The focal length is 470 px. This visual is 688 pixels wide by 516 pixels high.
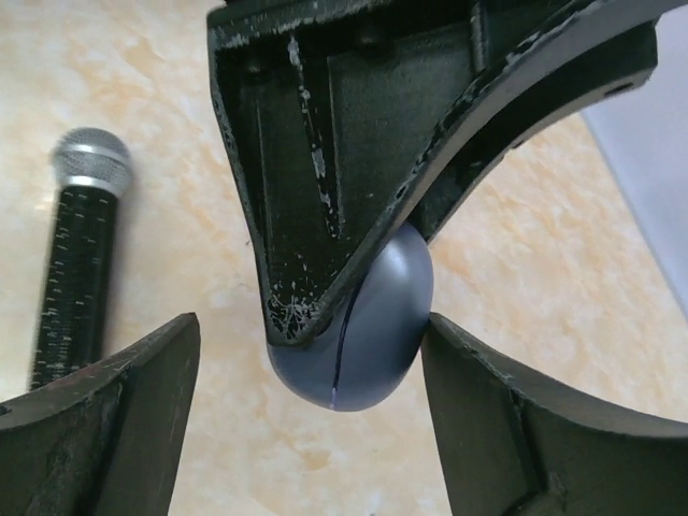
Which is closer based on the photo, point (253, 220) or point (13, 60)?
point (253, 220)

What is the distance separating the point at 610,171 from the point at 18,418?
601 mm

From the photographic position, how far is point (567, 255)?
0.476 metres

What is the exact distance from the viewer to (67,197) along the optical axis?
290 mm

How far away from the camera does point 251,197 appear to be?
11.9 cm

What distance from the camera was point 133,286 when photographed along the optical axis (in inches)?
12.75

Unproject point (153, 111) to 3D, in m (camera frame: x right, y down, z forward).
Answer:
(-0.156, -0.119, 0.371)

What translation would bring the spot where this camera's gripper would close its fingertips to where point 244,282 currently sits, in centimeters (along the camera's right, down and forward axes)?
(-6.6, -0.3, 20.5)

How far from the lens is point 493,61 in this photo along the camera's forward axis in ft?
0.294

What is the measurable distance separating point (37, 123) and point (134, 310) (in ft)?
0.530

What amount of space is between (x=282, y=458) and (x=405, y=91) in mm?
288

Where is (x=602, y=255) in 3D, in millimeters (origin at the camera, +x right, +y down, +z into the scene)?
(268, -3, 493)

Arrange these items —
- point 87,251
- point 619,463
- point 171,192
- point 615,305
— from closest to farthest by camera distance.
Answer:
point 619,463
point 87,251
point 171,192
point 615,305

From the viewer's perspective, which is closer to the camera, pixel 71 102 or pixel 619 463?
pixel 619 463

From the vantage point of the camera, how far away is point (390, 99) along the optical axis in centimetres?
10.5

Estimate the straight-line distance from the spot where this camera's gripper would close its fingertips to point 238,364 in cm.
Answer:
20.4

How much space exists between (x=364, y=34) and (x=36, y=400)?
97 millimetres

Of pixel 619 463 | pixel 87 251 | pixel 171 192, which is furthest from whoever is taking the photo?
pixel 171 192

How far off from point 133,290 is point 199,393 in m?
0.087

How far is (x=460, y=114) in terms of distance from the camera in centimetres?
9.3

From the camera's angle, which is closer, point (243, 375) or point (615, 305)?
point (243, 375)

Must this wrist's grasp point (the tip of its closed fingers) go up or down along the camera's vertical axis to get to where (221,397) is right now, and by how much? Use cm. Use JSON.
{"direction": "down", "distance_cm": 7.6}

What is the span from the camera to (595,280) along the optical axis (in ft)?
1.571

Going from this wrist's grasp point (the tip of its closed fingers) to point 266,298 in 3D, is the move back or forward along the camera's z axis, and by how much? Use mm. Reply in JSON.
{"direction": "back", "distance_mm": 24}

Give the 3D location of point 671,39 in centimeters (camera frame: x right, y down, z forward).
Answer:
(32.9, -22.0, 48.0)

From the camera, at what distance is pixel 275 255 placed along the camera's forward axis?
0.121 meters

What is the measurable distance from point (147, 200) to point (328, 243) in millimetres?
276
